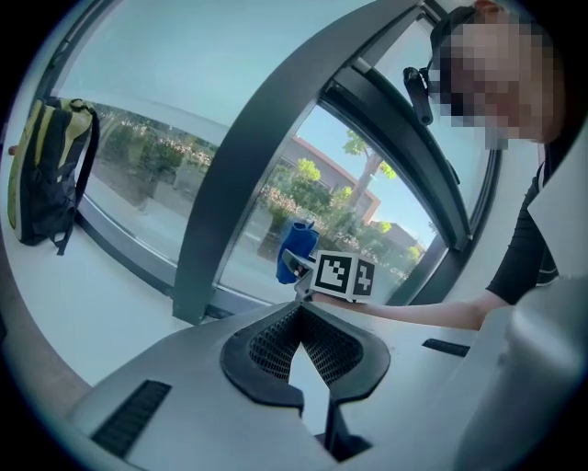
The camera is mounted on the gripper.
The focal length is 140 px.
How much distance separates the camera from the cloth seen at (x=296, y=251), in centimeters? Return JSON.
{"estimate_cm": 31.3}
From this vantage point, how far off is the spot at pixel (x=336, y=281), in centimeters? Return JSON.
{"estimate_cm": 18.3}
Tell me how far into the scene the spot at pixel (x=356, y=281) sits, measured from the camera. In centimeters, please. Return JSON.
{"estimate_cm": 17.6}
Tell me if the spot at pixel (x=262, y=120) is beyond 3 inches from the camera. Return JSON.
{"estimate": true}
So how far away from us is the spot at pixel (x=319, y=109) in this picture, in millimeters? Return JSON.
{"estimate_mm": 269}
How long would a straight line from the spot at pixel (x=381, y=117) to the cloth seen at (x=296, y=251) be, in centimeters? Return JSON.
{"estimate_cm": 36.2}
